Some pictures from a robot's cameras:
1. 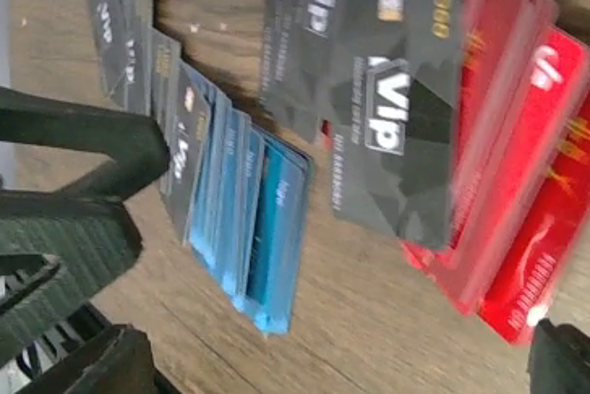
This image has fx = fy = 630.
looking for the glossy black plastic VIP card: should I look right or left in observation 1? right
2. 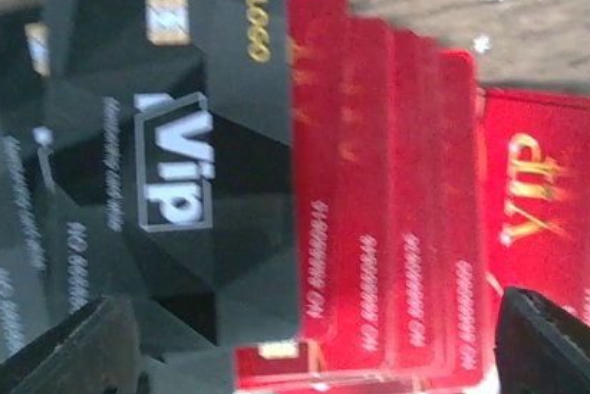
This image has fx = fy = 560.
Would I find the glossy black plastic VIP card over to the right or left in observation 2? left
